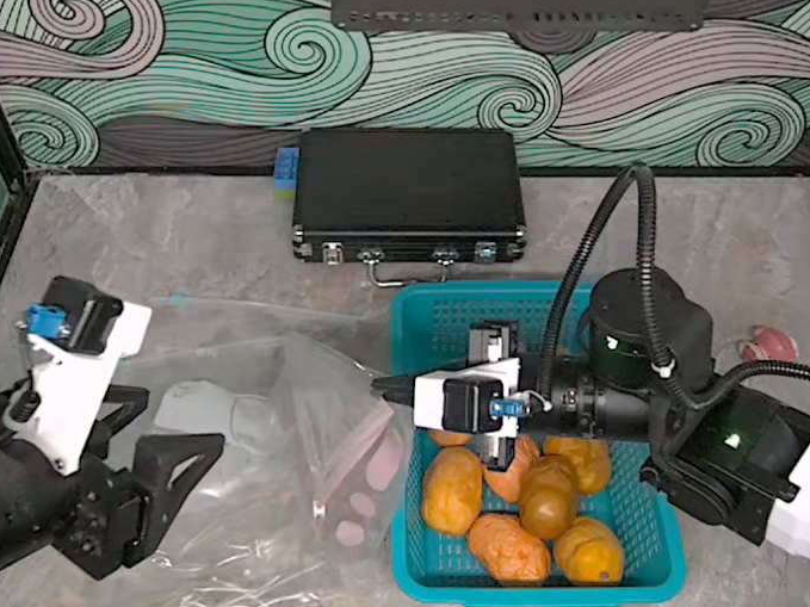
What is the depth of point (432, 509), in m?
0.867
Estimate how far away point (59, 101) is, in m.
1.193
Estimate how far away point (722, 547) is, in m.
0.889
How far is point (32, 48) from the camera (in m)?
1.123
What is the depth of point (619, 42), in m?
1.124
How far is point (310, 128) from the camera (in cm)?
120.9
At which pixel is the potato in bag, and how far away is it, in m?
(548, 499), 0.836 m
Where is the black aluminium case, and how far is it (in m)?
(346, 179), 1.166 m
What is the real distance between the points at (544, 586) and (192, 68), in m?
0.769
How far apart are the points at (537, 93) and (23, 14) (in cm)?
67.4
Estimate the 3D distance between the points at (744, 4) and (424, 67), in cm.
40.8
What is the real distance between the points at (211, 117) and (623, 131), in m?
0.585
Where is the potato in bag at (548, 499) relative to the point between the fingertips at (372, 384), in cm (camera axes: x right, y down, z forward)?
16.5, 14.4, 20.6
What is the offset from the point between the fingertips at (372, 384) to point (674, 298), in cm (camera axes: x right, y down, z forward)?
18.4, -6.9, -10.7
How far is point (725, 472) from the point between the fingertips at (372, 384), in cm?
24.4
